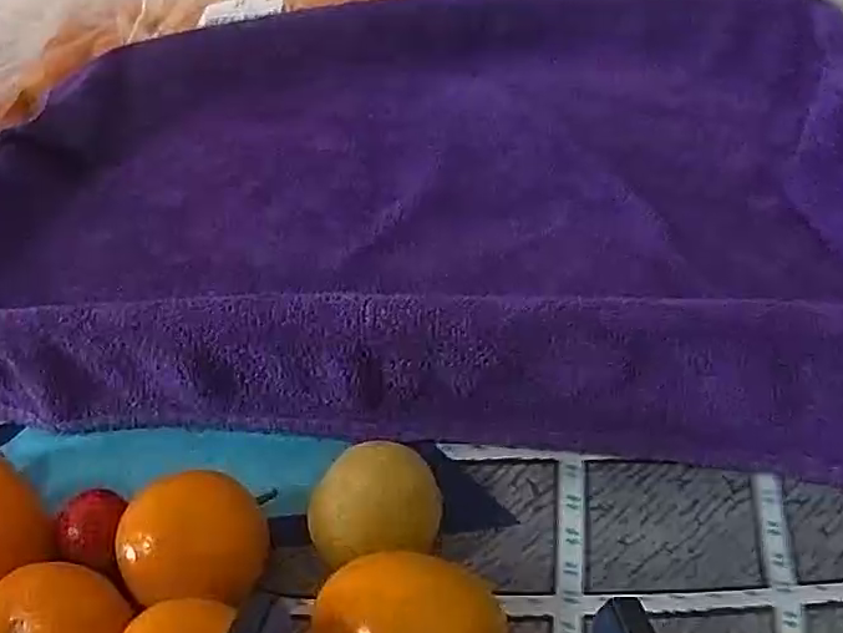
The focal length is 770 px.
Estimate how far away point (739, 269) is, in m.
0.192
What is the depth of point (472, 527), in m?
0.162
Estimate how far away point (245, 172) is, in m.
0.273
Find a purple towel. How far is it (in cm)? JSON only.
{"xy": [599, 219], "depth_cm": 21.2}
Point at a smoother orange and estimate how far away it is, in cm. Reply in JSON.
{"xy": [46, 629], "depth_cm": 13.0}
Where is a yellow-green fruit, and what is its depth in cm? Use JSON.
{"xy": [377, 501], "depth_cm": 14.6}
